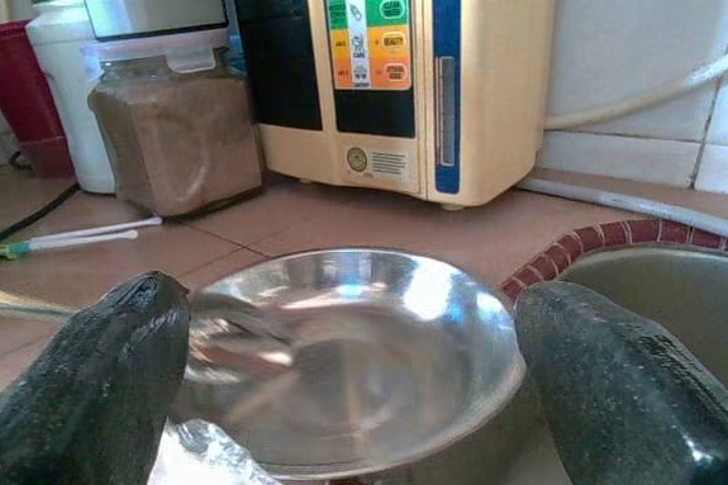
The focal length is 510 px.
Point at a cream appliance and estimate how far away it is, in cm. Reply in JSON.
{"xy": [414, 69], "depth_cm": 32.4}
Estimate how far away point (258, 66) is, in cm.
42.1
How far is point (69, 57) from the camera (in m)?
0.46
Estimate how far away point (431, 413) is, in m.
0.21
